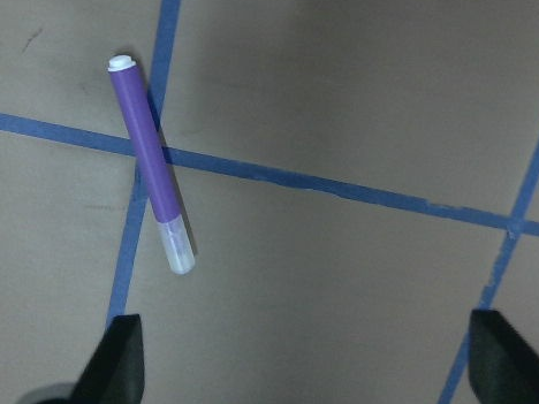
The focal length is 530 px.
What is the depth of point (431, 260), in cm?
34.9
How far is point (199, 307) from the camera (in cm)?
34.7
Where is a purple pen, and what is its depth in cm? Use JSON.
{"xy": [126, 78], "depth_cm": 29.0}
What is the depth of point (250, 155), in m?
0.317
